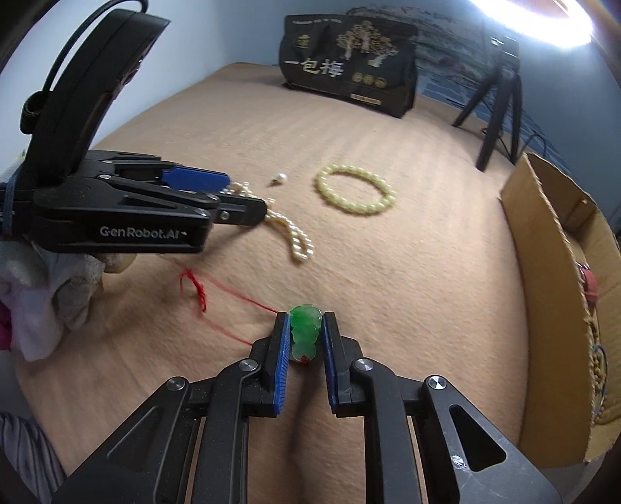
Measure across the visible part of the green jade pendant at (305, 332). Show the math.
True span ~ 3.0 cm
Endpoints: (305, 304), (306, 362)
Span in the image = sqrt((306 - 305)**2 + (362 - 304)**2) = 58 px
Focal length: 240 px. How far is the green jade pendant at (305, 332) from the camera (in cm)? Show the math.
Depth = focal length * true span / span in the image = 240 * 3.0 / 58 = 12.4 cm
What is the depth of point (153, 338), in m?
0.118
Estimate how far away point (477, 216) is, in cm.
16.9
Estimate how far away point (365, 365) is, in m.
0.075
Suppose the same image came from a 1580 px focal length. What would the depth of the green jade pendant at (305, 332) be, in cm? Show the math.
Depth = focal length * true span / span in the image = 1580 * 3.0 / 58 = 81.7 cm
